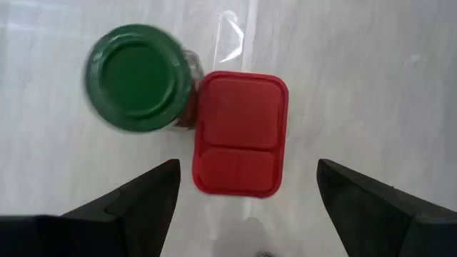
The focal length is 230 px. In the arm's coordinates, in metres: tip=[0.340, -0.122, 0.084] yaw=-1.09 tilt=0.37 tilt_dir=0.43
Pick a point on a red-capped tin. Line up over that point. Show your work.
Red-capped tin: pixel (240, 133)
Spot straight below the gripper: (249, 167)
Gap right in the picture ≈ -0.005 m
Gap up in the picture ≈ 0.017 m
Picture right, in the arm's axes = (cos(yaw), sin(yaw)) = (cos(-1.09), sin(-1.09)) = (0.462, -0.887)
Picture up, in the arm's axes = (-sin(yaw), cos(yaw)) = (0.887, 0.462)
Move = gap right * picture right + gap up * picture up = -0.005 * (0.462, -0.887) + 0.017 * (0.887, 0.462) = (0.013, 0.012) m
Goal = tip + move = (0.340, -0.122) + (0.013, 0.012) = (0.353, -0.110) m
Length of the move = sqrt(0.013^2 + 0.012^2) = 0.018 m
Lined up before the move (within 0.02 m)? 0.018 < 0.02, so yes
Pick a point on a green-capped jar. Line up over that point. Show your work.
Green-capped jar: pixel (139, 77)
Spot straight below the gripper: (249, 167)
Gap right in the picture ≈ -0.047 m
Gap up in the picture ≈ 0.040 m
Picture right, in the arm's axes = (cos(yaw), sin(yaw)) = (cos(-1.09), sin(-1.09)) = (0.462, -0.887)
Picture up, in the arm's axes = (-sin(yaw), cos(yaw)) = (0.887, 0.462)
Move = gap right * picture right + gap up * picture up = -0.047 * (0.462, -0.887) + 0.040 * (0.887, 0.462) = (0.014, 0.060) m
Goal = tip + move = (0.340, -0.122) + (0.014, 0.060) = (0.354, -0.062) m
Length of the move = sqrt(0.014^2 + 0.060^2) = 0.062 m
Lined up before the move (within 0.02 m)? 0.062 >= 0.02, so no
